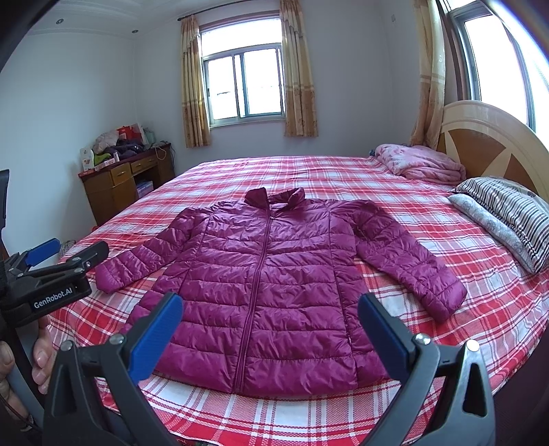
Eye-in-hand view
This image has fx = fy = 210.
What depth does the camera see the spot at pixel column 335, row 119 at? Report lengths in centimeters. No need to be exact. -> 196 cm.
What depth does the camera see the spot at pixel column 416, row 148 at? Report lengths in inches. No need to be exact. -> 41 in.
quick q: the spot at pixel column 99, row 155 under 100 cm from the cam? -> No.
